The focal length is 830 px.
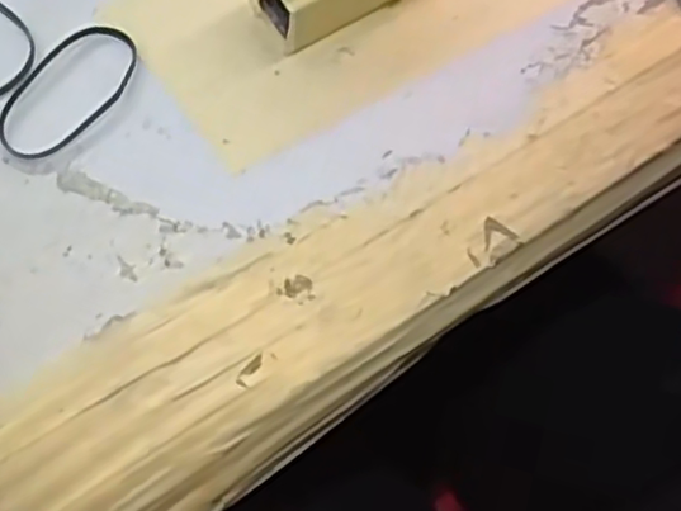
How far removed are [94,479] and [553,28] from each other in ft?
0.889

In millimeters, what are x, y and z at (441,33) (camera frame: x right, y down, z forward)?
(44, -100, 375)

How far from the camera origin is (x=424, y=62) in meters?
0.371

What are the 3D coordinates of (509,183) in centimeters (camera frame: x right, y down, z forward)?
(6.6, -3.0, 35.0)

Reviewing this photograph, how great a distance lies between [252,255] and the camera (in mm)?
330

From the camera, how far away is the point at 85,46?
353 millimetres

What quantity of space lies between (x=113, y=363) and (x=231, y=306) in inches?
1.96

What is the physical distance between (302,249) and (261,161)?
0.136 ft

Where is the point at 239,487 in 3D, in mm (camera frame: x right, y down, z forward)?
(-39, 86, 314)

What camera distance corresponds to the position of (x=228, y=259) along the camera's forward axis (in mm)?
329

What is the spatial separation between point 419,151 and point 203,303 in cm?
11.0

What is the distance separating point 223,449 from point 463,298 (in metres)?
0.109

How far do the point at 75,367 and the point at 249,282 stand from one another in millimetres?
74

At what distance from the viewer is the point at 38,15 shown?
1.171 ft

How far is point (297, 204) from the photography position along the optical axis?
1.116 ft

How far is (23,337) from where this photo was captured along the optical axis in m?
0.312

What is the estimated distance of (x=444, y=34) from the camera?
37.5cm

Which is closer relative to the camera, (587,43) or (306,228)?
(306,228)

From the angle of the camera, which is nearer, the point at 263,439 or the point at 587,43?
the point at 263,439

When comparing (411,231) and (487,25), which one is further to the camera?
(487,25)

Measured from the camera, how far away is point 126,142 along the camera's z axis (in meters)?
0.343
